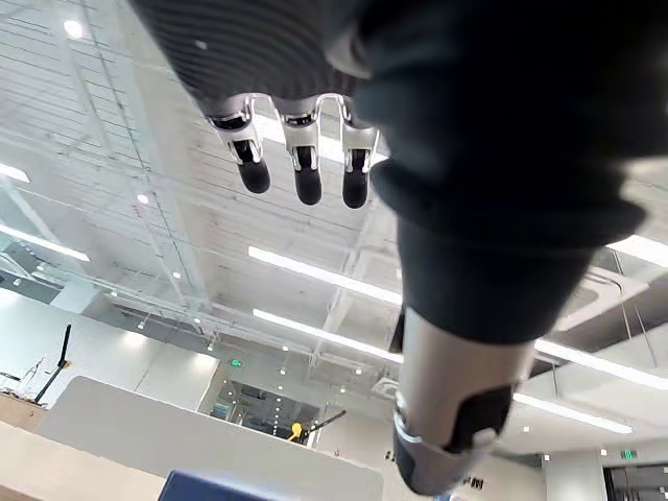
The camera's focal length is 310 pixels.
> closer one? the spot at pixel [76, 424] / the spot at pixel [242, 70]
spot at pixel [242, 70]
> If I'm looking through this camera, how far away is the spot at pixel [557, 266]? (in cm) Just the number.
5.1
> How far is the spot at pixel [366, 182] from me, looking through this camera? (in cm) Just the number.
14.1
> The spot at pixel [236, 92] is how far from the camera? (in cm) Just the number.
7.1
